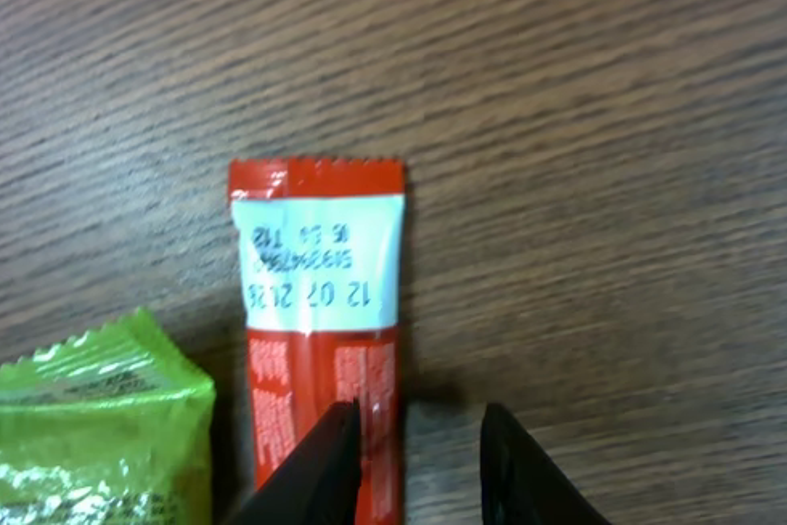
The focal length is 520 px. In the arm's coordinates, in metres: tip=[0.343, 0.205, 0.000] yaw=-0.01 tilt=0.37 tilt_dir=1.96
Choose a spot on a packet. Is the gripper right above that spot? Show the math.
Packet: at (61, 439)
Where the gripper would land: (426, 400)
Gap right in the picture ≈ -0.072 m
Gap up in the picture ≈ -0.008 m
Picture right, in the arm's axes = (cos(yaw), sin(yaw)) = (cos(-0.01), sin(-0.01)) = (1.000, -0.010)
Picture up, in the arm's axes = (-sin(yaw), cos(yaw)) = (0.010, 1.000)
Move = gap right × picture right + gap up × picture up = -0.072 × (1.000, -0.010) + (-0.008) × (0.010, 1.000) = (-0.072, -0.007) m
New position = tip + move = (0.343, 0.205) + (-0.072, -0.007) = (0.271, 0.198) m
Length of the move = √((-0.072)² + (-0.007)²) = 0.072 m
Lined up (within 0.02 m)? 0.072 ≥ 0.02, so no
